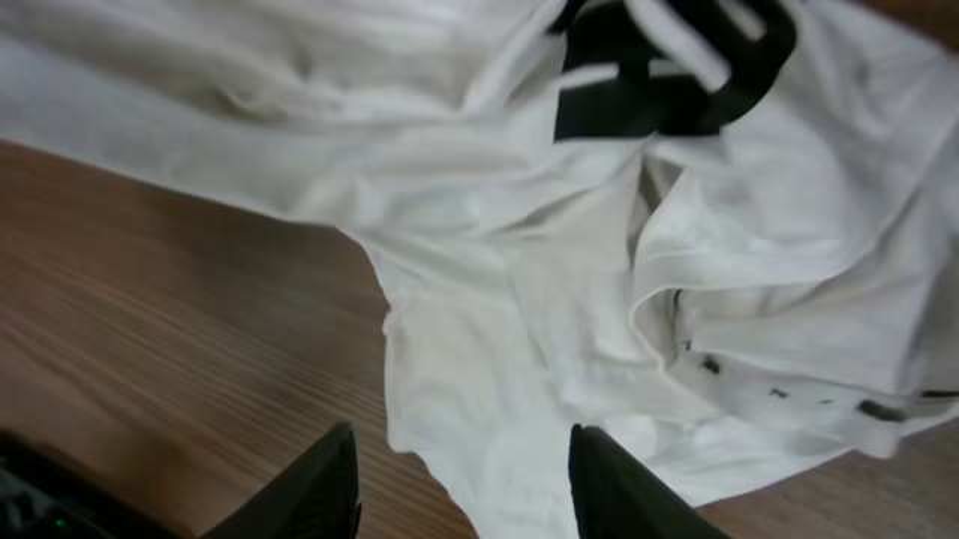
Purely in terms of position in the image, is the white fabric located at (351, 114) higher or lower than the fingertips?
Higher.
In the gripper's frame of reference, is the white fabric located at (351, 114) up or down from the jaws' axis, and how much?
1.5 inches up.
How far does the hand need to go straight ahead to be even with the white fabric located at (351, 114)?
7.5 inches.
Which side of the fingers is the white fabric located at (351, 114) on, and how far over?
2.6 inches to the left.
